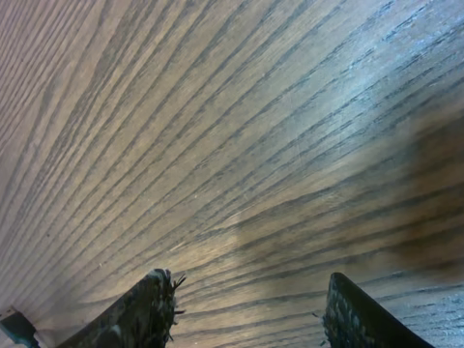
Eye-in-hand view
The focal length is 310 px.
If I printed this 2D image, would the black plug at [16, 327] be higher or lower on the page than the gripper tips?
Lower
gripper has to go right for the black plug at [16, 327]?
No
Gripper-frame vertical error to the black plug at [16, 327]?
Down 0.149 m
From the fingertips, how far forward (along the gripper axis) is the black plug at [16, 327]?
0.104 m
